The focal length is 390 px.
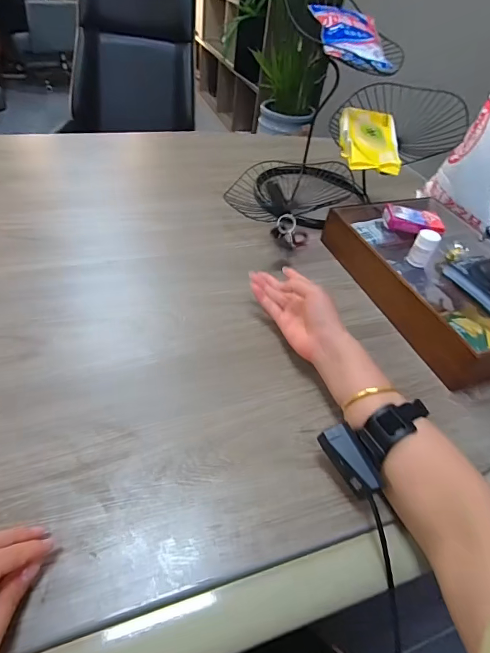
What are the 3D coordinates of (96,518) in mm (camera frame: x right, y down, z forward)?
(-141, 181, 374)

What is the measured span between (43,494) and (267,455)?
0.749ft

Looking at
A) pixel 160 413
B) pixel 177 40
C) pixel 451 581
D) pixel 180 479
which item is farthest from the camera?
pixel 177 40

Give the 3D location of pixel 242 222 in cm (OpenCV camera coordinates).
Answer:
(-0.5, -19.4, 70.9)

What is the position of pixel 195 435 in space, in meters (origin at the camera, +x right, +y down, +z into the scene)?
(-0.056, 0.121, 0.441)

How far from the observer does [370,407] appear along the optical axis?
425 millimetres

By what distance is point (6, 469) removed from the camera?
393 millimetres

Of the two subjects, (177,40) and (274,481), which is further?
(177,40)

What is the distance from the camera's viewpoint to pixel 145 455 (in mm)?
419

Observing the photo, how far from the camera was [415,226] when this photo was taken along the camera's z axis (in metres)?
0.648

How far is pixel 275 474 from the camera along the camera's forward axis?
1.388ft

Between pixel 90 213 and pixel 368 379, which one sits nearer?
pixel 368 379

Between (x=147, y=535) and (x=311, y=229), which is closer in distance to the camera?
(x=147, y=535)

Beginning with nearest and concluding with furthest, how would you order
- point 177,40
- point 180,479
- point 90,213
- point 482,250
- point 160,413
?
point 180,479
point 160,413
point 482,250
point 90,213
point 177,40

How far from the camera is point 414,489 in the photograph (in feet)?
1.240

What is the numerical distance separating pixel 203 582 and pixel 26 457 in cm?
21.6

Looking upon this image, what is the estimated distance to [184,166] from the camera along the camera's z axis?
1013mm

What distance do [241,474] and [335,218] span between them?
0.467 m

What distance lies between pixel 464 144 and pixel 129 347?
2.404 ft

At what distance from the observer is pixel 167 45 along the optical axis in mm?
1687

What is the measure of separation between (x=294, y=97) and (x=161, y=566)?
7.782 feet

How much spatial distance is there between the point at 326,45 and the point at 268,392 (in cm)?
57.7

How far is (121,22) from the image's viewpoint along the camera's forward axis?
1622 millimetres
